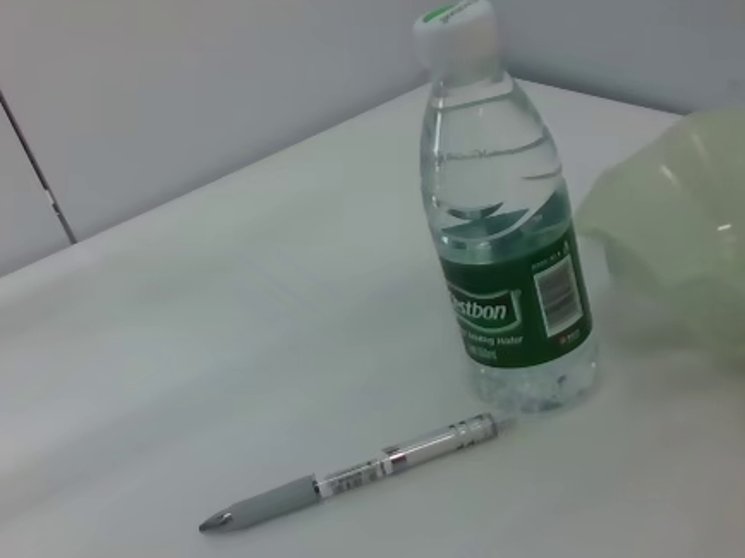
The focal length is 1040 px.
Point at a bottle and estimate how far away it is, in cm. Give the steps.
Location: (502, 225)
Endpoints: (448, 7), (548, 407)
Span in pixels = sqrt((548 - 448)^2 + (407 - 7)^2) = 412 px
Actual span: about 17.7 cm
Depth = focal length * actual span / span in pixels = 1040 * 17.7 / 412 = 44.7 cm
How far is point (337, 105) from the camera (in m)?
0.904
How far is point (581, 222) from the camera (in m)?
0.494
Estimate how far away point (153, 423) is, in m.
0.560
